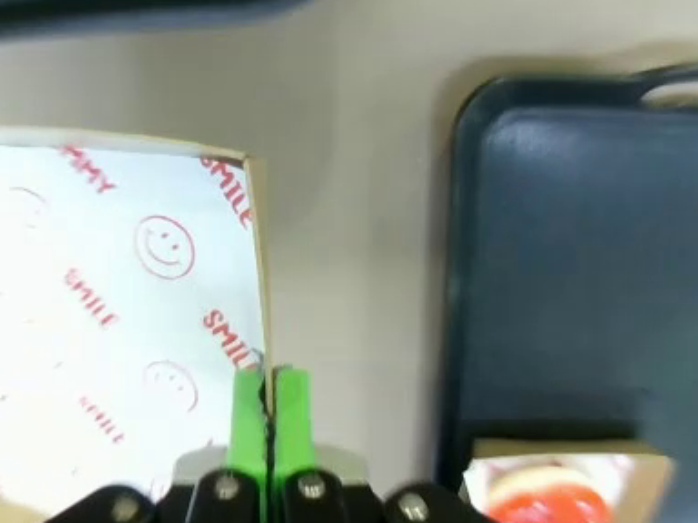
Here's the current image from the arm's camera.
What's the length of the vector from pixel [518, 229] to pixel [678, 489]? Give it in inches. 9.9
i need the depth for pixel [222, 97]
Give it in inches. 12.3
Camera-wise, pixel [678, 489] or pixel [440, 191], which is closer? pixel [440, 191]
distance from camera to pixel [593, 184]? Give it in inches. 12.9
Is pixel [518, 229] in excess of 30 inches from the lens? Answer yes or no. no
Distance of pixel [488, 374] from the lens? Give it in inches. 14.6
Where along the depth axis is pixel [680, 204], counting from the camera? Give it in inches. 13.1
